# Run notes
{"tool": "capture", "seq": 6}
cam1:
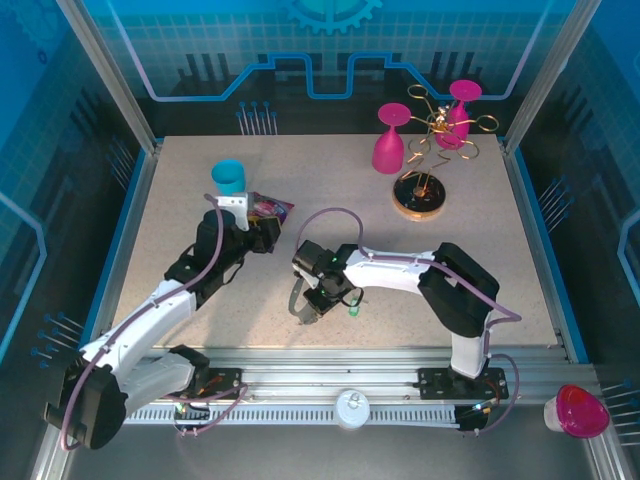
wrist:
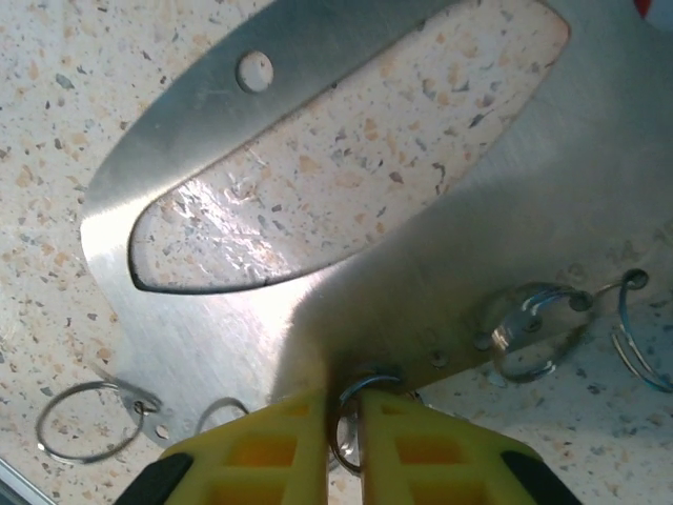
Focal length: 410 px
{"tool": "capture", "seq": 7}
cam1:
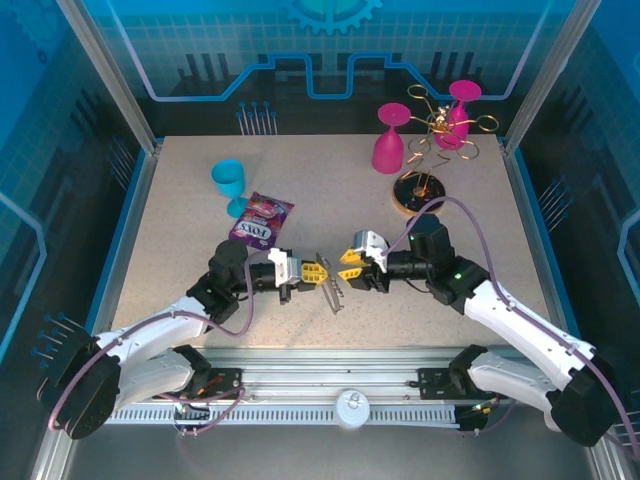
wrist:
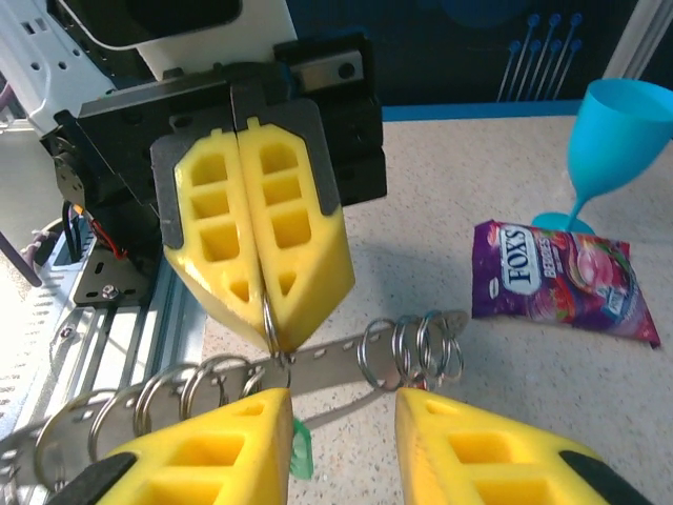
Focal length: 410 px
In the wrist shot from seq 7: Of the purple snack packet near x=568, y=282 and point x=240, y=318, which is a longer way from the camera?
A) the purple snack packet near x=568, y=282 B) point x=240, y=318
A) the purple snack packet near x=568, y=282
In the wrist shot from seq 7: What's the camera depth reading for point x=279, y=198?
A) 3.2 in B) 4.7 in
B) 4.7 in
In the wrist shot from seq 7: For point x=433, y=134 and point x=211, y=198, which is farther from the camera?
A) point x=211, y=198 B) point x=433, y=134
B) point x=433, y=134
